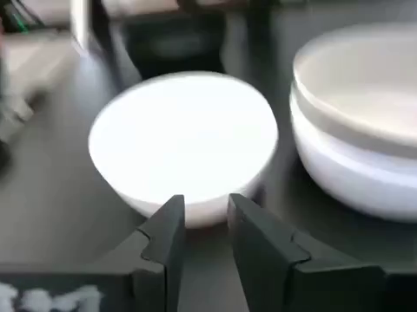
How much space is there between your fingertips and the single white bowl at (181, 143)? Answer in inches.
8.0in
